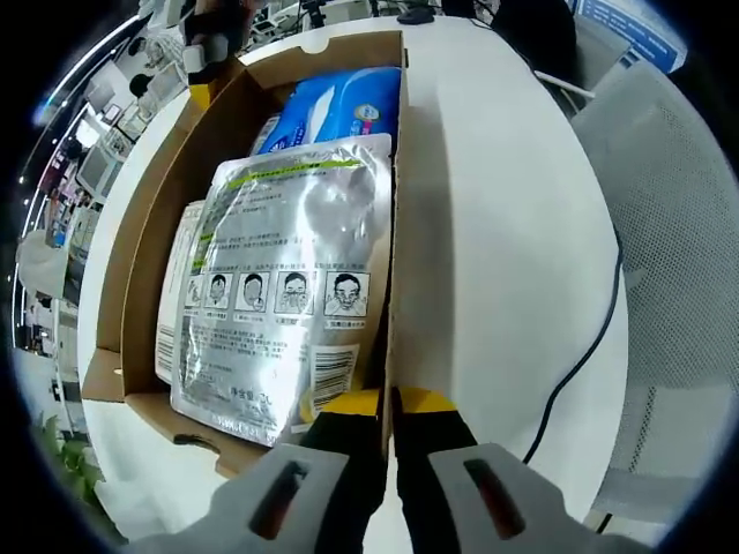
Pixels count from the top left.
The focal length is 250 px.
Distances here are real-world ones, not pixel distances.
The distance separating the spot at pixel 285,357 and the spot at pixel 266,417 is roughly 2.8 centimetres.
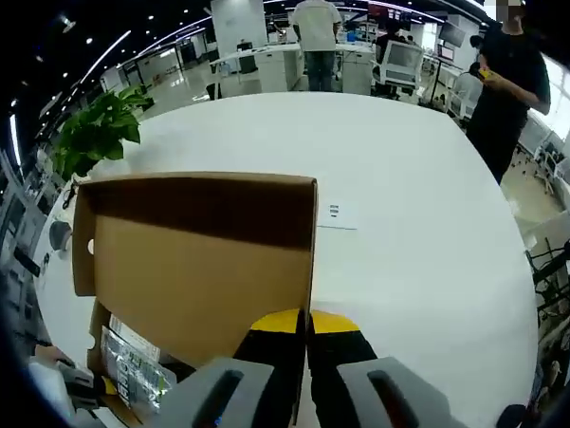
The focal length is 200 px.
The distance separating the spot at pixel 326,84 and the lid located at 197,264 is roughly 266.8 centimetres.
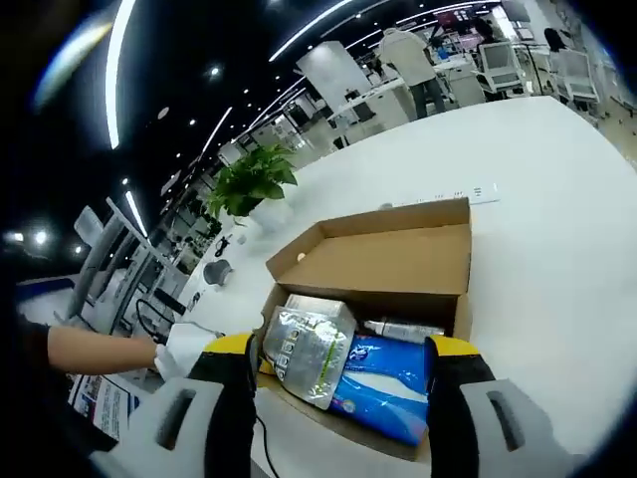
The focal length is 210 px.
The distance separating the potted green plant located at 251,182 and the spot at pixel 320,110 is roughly 592.0 centimetres.
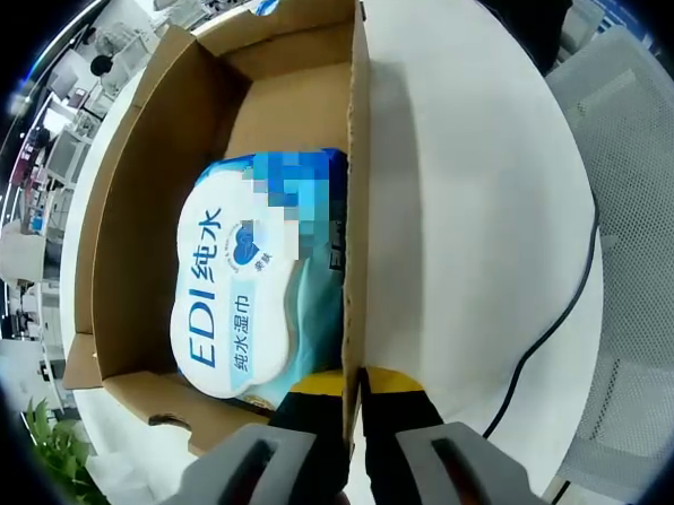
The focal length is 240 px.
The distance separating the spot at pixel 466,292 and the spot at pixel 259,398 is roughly 12.6 centimetres.
